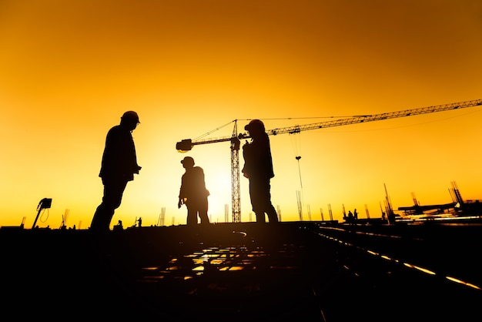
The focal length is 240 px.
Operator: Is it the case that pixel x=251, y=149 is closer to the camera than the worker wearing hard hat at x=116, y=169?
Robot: No
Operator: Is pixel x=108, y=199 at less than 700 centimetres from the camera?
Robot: Yes
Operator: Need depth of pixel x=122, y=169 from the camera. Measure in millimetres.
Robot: 3406 millimetres
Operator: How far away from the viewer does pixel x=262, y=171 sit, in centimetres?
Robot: 405.2 centimetres
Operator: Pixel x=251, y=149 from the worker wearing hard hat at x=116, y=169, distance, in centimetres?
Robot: 210.6 centimetres
